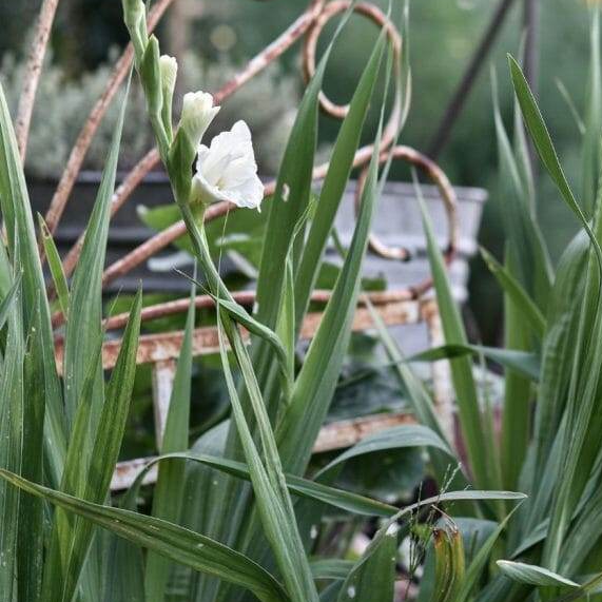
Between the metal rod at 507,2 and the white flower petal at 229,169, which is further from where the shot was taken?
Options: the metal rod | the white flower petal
the metal rod
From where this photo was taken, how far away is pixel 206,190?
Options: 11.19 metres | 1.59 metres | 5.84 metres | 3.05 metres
1.59 metres
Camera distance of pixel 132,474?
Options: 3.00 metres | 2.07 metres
2.07 metres
